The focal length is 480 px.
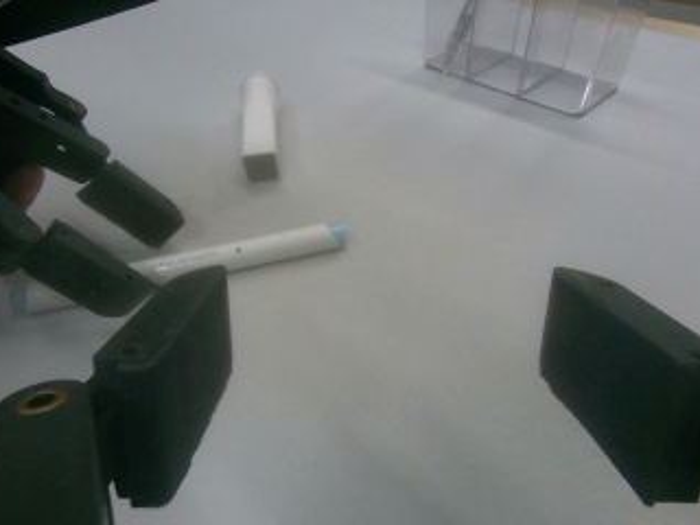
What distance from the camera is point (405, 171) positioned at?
0.881 ft

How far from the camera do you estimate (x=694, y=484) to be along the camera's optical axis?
71 mm

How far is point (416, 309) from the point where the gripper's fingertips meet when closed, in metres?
0.089

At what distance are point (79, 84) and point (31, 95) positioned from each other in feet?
0.686

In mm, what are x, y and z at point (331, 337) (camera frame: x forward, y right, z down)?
(191, -7, 30)

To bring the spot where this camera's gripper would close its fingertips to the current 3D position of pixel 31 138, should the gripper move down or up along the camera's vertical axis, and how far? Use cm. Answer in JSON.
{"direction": "up", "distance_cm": 5.6}

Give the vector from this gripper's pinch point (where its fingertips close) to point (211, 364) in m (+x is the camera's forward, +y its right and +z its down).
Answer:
(-0.027, -0.032, 0.012)

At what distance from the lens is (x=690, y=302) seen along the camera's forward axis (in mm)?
194

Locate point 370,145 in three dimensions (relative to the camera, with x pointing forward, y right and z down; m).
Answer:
(0.290, 0.013, -0.071)

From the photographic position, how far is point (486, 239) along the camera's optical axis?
0.226 m

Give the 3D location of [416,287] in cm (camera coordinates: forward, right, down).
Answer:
(20.7, 2.9, 1.1)

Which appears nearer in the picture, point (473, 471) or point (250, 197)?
point (473, 471)

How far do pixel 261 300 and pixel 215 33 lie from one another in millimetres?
336

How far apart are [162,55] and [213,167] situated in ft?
0.621

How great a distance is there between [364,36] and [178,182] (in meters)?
0.235

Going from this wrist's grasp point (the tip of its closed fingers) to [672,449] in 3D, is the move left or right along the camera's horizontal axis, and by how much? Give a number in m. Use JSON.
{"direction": "right", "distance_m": 0.040}

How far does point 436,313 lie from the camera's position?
0.197 metres

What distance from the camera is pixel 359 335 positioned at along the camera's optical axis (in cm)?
19.1

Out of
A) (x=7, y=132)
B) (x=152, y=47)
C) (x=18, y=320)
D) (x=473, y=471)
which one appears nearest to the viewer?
(x=473, y=471)

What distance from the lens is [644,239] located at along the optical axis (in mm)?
220

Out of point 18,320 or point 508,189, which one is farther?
point 508,189

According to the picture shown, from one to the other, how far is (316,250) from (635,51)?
316 millimetres

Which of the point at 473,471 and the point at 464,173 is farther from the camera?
the point at 464,173

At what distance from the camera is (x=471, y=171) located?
0.870 feet

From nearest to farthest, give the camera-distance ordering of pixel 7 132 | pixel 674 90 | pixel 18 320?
pixel 7 132
pixel 18 320
pixel 674 90

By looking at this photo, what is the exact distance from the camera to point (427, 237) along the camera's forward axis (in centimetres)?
23.0

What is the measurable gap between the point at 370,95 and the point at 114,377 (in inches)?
12.06
